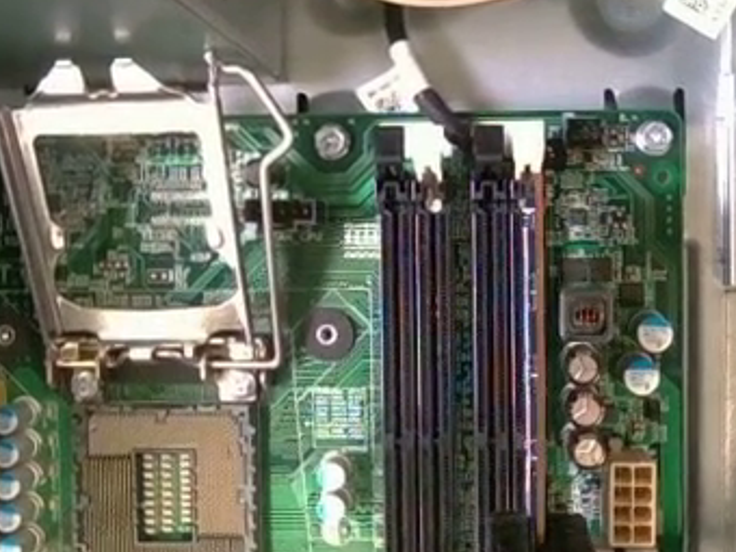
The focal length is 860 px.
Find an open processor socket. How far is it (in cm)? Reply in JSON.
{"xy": [169, 494], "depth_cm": 19.6}
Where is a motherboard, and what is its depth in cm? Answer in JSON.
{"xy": [156, 286], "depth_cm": 19.5}
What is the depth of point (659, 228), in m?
0.193
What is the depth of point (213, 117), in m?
0.168
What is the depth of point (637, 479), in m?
0.185
